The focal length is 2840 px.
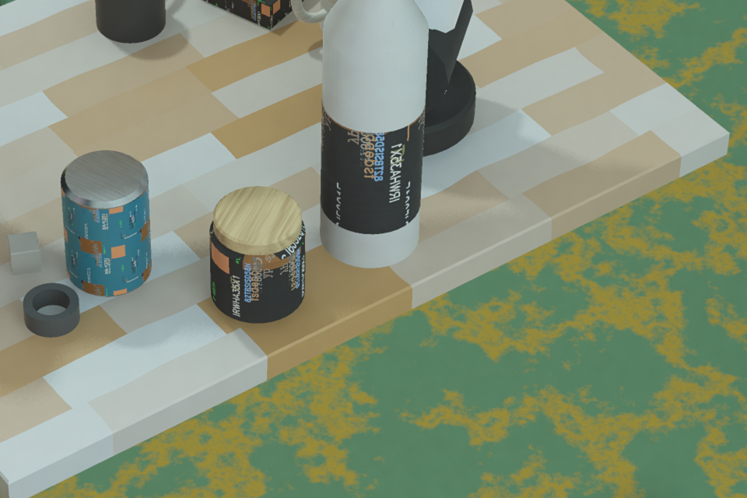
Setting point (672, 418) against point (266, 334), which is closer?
point (266, 334)

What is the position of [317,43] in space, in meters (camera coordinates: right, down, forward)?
(-0.054, -0.196, 2.711)

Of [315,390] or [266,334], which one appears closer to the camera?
[266,334]

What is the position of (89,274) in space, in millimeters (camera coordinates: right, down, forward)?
(-243, 22, 2427)

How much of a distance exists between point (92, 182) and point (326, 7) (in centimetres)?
40.1

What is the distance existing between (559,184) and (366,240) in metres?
0.213

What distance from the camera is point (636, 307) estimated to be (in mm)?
3717

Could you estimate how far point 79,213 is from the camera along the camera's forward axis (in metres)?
2.383

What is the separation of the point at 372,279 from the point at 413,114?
168 mm

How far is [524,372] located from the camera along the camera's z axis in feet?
11.889

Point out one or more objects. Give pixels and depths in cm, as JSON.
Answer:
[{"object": "jar", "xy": [257, 254], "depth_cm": 236.9}]

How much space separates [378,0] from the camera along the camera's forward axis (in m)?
2.312

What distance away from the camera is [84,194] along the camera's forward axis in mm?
2379

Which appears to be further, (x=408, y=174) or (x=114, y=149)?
(x=114, y=149)

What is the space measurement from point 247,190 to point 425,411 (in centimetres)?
119.9

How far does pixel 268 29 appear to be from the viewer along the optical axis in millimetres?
2726

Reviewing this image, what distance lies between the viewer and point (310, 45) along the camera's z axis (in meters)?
2.709

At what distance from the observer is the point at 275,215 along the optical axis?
2387 mm
